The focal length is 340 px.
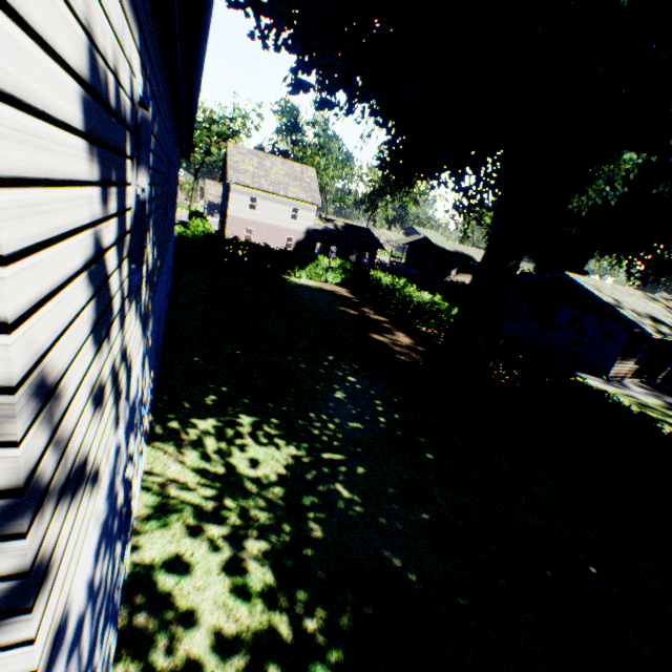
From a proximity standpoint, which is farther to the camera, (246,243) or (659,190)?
(246,243)

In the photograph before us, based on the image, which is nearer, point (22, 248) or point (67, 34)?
point (22, 248)

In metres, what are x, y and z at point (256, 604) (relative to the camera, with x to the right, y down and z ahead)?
(-1.16, 3.94, 4.94)

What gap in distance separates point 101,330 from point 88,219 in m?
0.66

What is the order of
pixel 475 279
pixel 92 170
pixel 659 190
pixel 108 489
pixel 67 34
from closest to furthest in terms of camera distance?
pixel 67 34 < pixel 92 170 < pixel 108 489 < pixel 475 279 < pixel 659 190

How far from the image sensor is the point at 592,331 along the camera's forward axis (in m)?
22.4

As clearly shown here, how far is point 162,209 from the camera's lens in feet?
19.5

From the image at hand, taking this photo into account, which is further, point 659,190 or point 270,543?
point 659,190

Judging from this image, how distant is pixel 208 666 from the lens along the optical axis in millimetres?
4168

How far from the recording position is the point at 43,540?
1170mm

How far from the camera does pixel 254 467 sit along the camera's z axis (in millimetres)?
7469

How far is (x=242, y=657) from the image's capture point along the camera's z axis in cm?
432

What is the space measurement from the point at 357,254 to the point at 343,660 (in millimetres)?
44304

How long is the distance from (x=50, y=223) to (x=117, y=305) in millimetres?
1375

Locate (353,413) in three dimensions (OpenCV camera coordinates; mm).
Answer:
(548, 2442, 10633)

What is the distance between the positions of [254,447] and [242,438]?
1.47 feet

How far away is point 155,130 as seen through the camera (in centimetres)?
378

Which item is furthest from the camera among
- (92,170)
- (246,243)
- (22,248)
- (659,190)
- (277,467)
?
(246,243)

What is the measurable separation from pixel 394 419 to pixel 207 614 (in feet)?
23.9

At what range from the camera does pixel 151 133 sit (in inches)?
134

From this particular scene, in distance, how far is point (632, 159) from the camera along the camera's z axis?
1742cm

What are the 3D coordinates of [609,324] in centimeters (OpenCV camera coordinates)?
(1753, -71, 2153)

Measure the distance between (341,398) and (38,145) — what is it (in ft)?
35.6
